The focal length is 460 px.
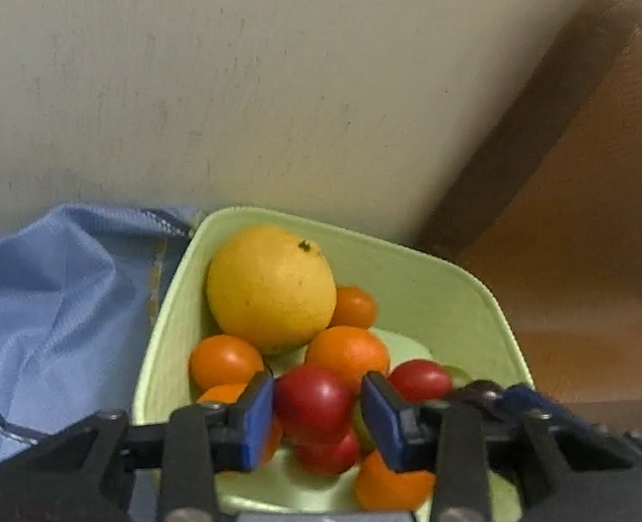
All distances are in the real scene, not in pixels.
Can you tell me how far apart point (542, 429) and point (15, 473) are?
4.11 inches

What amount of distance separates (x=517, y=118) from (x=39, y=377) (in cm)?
27.4

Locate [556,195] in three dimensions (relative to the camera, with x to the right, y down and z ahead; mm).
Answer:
(150, -42, 265)

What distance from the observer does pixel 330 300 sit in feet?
0.724

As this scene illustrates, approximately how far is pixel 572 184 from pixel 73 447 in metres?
0.291

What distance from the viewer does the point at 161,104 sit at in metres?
0.202

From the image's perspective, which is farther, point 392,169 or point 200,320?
point 392,169

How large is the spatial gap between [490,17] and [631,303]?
0.335 m

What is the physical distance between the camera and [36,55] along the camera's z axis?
166 millimetres

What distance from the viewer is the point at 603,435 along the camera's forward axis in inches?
3.16

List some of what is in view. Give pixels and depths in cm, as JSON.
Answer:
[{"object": "large yellow citrus fruit", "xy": [271, 288], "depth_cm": 20.3}, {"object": "brown woven cushion", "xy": [611, 222], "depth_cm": 29.5}, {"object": "light green bowl", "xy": [474, 303], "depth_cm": 26.0}]

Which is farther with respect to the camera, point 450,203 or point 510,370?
point 450,203

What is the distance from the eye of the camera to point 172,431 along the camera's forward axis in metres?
0.086

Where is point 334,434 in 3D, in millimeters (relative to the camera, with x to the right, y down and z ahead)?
(4, 57, 145)

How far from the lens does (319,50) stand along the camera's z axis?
0.659 ft

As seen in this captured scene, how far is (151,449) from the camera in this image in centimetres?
8.8

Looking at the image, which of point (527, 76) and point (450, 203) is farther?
point (450, 203)

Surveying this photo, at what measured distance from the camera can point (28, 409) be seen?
159 mm
